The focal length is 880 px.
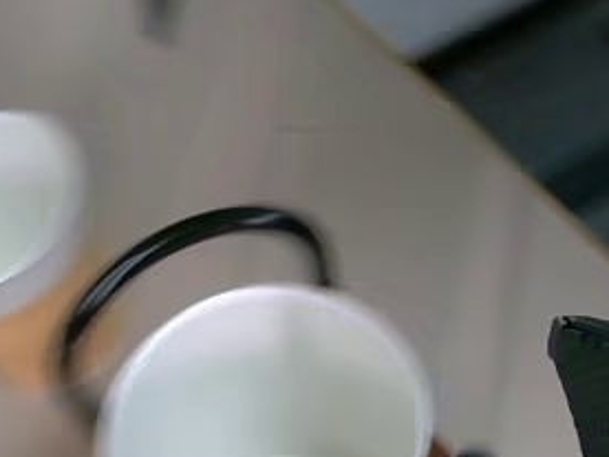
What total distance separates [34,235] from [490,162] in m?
0.181

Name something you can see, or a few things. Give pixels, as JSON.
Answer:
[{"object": "held-in-holder cup", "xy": [261, 440]}]

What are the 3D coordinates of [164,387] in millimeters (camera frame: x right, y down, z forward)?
(-36, 41, 218)

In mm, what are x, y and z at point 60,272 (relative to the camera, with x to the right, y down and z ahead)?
(-79, 14, 274)

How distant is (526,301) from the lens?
0.319m

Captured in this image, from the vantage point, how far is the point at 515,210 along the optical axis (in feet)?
1.116

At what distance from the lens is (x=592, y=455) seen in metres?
0.100

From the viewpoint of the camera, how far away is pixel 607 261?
1.066 ft

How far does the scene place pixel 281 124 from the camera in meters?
0.376

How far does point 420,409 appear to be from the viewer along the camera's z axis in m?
0.201

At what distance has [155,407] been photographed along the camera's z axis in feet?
0.711

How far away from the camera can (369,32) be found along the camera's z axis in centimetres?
40.0
